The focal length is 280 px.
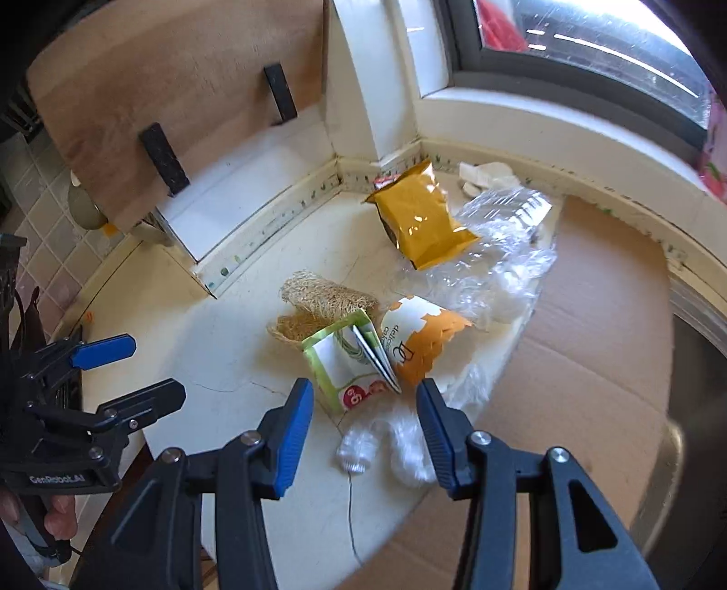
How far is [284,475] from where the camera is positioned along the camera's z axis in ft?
0.233

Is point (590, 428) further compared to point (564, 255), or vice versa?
point (564, 255)

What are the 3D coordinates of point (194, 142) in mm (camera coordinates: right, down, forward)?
(-170, -170, 202)

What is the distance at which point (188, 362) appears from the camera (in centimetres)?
26.7

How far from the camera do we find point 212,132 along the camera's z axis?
21.2 centimetres

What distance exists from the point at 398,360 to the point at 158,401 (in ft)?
0.468

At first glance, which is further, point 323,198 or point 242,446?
point 323,198

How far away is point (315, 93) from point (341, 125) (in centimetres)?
6.6

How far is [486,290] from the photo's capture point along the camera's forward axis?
195mm

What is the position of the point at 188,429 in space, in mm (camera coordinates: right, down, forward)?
(-173, 116, 217)

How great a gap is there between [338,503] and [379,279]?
201 mm

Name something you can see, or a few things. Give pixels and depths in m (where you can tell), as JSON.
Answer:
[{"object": "flat cardboard sheet", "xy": [591, 341], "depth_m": 0.171}, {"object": "steel sink", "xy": [700, 372]}, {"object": "green-and-white carton", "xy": [350, 363], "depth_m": 0.196}, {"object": "orange-and-white paper cup", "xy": [418, 336], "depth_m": 0.164}, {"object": "yellow snack bag", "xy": [423, 223], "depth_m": 0.189}, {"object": "wooden cutting board", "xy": [182, 82]}]

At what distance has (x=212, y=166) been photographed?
26.0cm

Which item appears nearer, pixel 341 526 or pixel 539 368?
pixel 341 526

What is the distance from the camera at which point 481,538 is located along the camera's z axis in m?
0.040

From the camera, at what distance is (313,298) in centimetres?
22.1

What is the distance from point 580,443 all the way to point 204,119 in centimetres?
42.1

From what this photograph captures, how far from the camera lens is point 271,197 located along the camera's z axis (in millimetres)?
348
